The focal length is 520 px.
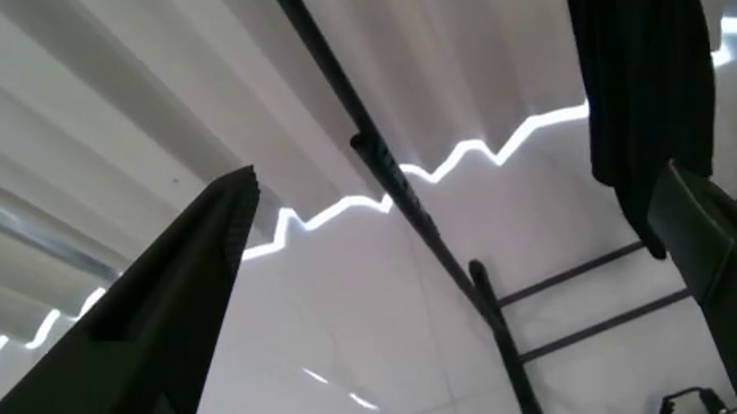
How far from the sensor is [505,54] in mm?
1187

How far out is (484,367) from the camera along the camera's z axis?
3.834 ft

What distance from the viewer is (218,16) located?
40.17 inches

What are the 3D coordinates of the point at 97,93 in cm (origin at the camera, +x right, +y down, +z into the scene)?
(-55.6, -23.6, 110.1)

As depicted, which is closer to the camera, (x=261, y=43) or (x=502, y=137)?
(x=261, y=43)

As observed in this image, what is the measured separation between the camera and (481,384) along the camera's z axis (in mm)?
1152

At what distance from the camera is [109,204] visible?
1365 millimetres

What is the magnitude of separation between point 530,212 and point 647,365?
17.68 inches

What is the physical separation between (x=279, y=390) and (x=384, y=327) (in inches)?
12.35

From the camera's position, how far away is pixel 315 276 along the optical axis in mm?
1476

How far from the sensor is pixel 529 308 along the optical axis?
3.912 feet

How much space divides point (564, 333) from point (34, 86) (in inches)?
48.07

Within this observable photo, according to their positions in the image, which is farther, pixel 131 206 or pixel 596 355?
pixel 131 206

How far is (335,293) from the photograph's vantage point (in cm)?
142.7

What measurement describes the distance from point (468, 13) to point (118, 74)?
0.74m

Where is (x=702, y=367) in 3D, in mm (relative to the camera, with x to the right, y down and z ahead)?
(673, 323, 981)

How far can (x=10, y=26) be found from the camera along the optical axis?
3.157ft

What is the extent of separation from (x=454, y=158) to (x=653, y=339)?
680 mm

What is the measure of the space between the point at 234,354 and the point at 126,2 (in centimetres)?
91.9

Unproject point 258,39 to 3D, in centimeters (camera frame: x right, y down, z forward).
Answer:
(-22.4, -34.7, 107.3)
